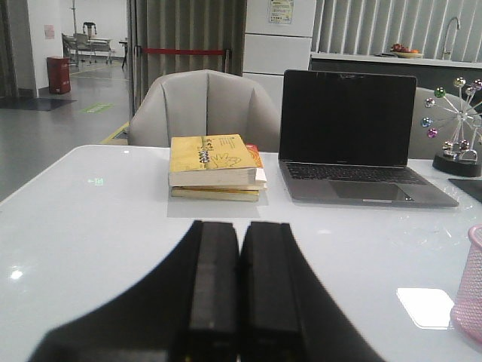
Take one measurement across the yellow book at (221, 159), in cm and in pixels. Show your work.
Actual size: about 14.3 cm
Edge pixels: (170, 160), (253, 159)
Size in pixels = sqrt((253 - 170)^2 + (160 - 159)^2) = 83 px
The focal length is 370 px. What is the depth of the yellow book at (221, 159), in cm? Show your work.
Distance = focal length * actual size / size in pixels = 370 * 14.3 / 83 = 63.7 cm
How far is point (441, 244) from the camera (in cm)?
54.0
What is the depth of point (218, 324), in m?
0.072
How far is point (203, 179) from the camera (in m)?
0.595
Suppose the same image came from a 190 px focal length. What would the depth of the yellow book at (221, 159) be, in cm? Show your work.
Distance = focal length * actual size / size in pixels = 190 * 14.3 / 83 = 32.7 cm
